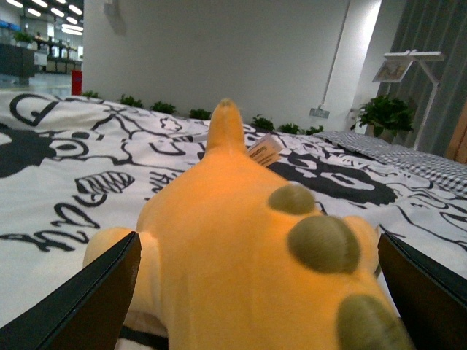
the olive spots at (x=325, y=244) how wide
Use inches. 0.8 inches
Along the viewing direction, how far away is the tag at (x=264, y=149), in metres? 0.258 metres
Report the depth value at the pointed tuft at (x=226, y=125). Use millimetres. 238 millimetres
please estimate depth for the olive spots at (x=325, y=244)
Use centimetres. 8.3 centimetres
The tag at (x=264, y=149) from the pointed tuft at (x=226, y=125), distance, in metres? 0.043 metres
